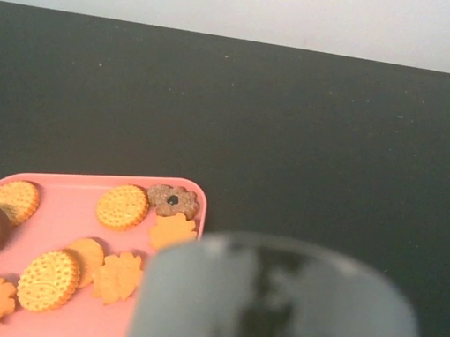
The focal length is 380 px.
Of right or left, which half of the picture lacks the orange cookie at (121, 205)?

right

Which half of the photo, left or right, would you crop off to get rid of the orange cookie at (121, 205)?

left

